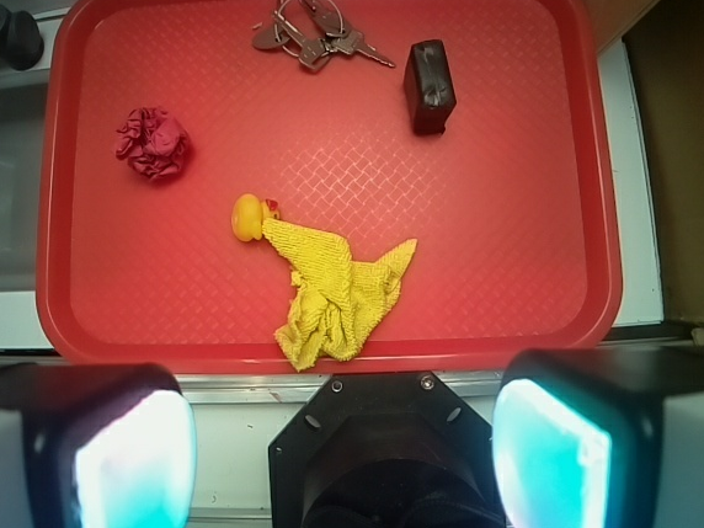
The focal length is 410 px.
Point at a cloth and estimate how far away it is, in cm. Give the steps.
Position in the image: (335, 292)
Edge pixels: (310, 367), (338, 236)
Size in the image = √((338 − 310)² + (367 − 236)²) = 134 px
Real size ≈ 8.6 cm
Distance from the camera = focal length × real size / size in the image = 410 × 8.6 / 134 = 26.3 cm
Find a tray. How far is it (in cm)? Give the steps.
Position in the image: (75, 187)
Edge pixels: (42, 174), (607, 160)
Size in the image = √((607 − 42)² + (174 − 160)²) = 565 px
Real size ≈ 40.3 cm
Distance from the camera = focal length × real size / size in the image = 410 × 40.3 / 565 = 29.2 cm
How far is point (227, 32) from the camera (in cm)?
30.3
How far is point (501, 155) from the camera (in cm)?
28.9
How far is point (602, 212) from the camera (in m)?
0.272
